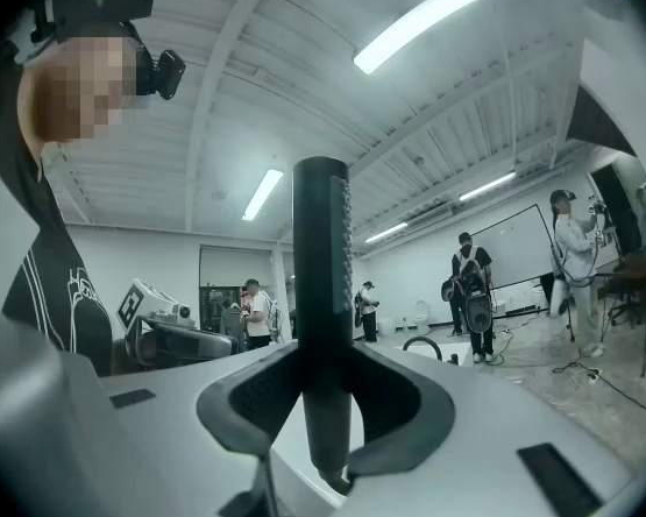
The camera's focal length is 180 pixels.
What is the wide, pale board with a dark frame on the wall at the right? A whiteboard
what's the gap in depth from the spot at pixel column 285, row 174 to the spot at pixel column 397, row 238 2.39 m
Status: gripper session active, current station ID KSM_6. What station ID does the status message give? The station ID is KSM_6.
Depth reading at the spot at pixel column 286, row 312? 3.60 m
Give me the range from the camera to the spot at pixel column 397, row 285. 4.78 m
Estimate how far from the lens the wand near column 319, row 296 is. 0.08 m
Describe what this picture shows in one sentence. A gripper holds a dark upright cylinder over a pale surface in a large white room where several people stand, some wearing headgear and carrying equipment.
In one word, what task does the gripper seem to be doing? Grasping
